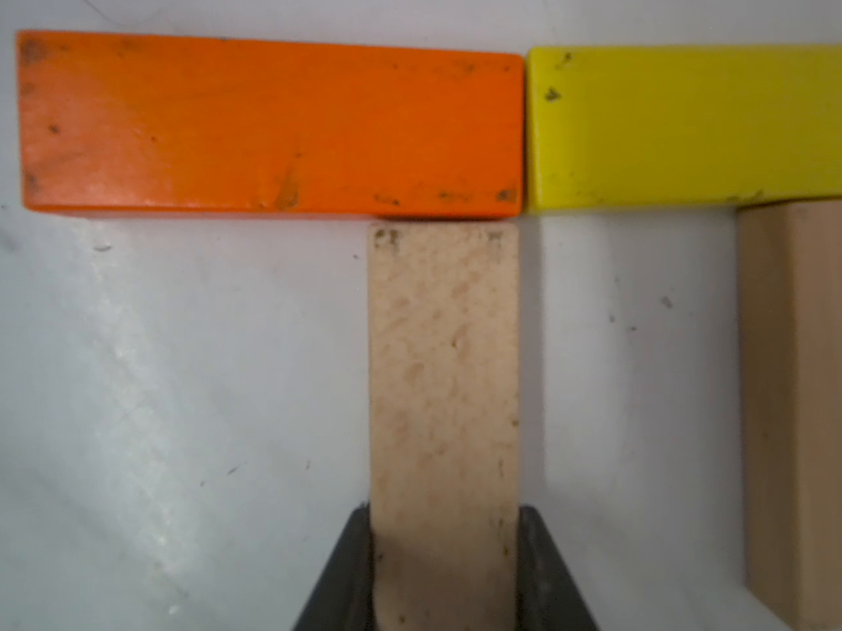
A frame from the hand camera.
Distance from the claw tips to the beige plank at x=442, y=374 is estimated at 4 centimetres.
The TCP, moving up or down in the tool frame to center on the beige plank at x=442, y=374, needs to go 4 centimetres up.
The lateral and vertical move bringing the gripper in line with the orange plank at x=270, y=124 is 3 centimetres left and 8 centimetres up.
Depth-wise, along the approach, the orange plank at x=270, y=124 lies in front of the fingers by 2 centimetres.
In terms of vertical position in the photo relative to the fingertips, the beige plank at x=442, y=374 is further up.
